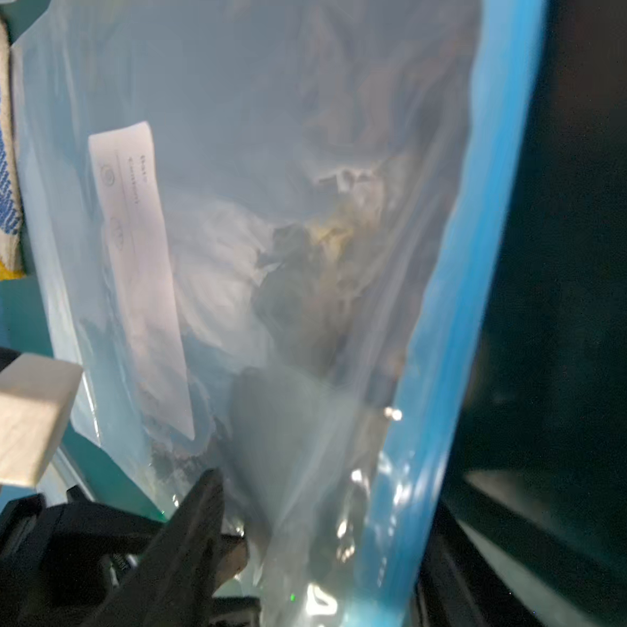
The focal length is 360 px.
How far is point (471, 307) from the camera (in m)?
0.08
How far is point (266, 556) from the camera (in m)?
0.15
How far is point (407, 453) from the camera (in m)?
0.09
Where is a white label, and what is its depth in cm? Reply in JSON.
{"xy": [122, 152], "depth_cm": 15.0}
